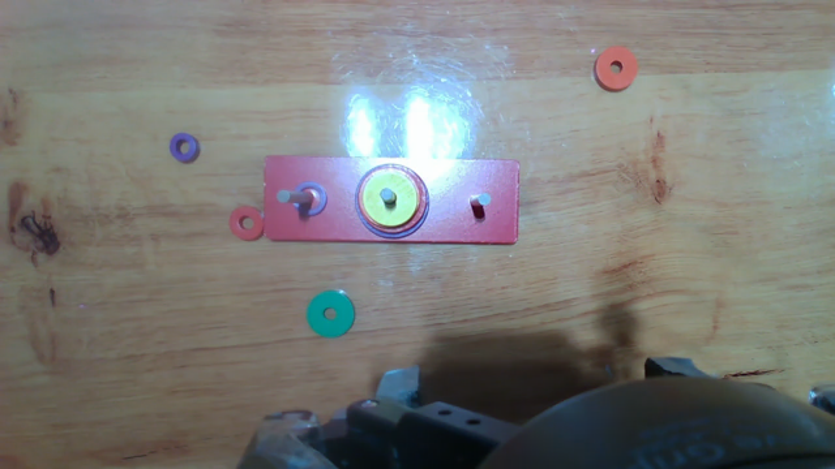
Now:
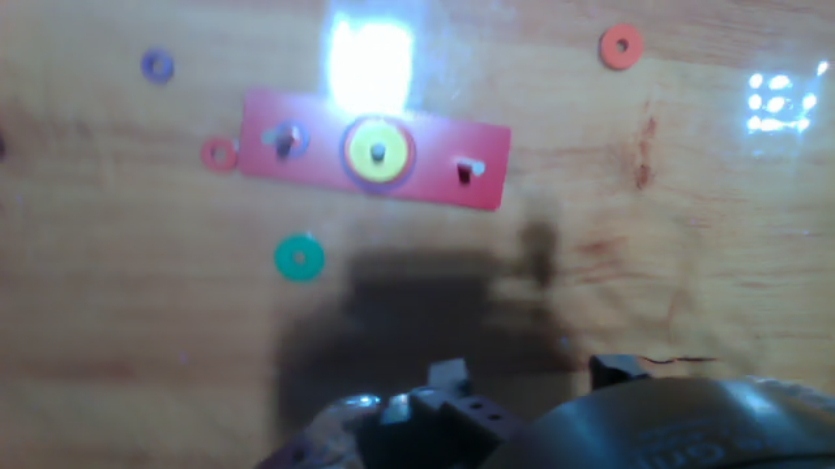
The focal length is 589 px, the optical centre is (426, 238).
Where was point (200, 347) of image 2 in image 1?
[245, 409]
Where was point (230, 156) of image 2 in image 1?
[258, 223]
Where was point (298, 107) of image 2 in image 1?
[312, 166]
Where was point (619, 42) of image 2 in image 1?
[613, 64]
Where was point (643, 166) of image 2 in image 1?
[658, 180]
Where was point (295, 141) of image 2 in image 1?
[315, 199]
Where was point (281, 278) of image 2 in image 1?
[315, 333]
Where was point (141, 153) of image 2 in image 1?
[177, 230]
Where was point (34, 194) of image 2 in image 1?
[85, 280]
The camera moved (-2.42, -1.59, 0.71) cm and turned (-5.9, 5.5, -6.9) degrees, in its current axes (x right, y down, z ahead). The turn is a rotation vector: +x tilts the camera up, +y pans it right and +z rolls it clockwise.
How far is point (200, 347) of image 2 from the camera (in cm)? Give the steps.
Match in image 1: (245, 409)
Lens distortion: small
Without the rotation = (245, 409) rotated by (5.9, -5.5, 6.9) degrees = (170, 323)
Disparity in x = 170 - 200 = -30 px
Pixels from centre = 170 - 426 = -256 px
Depth = (focal length * move right - pixels from centre * move ahead) / disparity = (589 * (-2.42) - (-256) * 0.71) / (-30) = (-1425.38 - (-181.76)) / (-30) = -1243.62 / (-30) = 41.5 cm
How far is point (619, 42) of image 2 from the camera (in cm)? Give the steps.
Match in image 1: (613, 64)
Lens distortion: small
Without the rotation = (613, 64) rotated by (5.9, -5.5, 6.9) degrees = (581, 23)
Disparity in x = 581 - 619 = -38 px
Pixels from centre = 581 - 426 = 155 px
Depth = (focal length * move right - pixels from centre * move ahead) / disparity = (589 * (-2.42) - 155 * 0.71) / (-38) = (-1425.38 - 110.05) / (-38) = -1535.43 / (-38) = 40.4 cm
